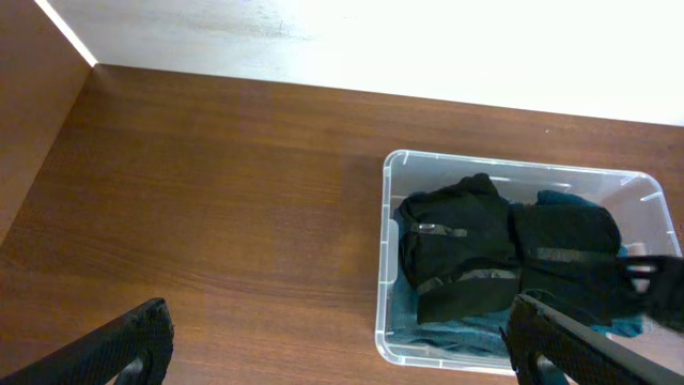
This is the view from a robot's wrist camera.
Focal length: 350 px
Input: depth from camera for the black garment at x=460, y=262
Measure in cm.
Output: Approx. 44.6 cm.
Input: Tell me the sideways distance I'd have to cover to line up with the black garment at x=460, y=262. Measure in cm.
Output: Right by 14.9 cm.
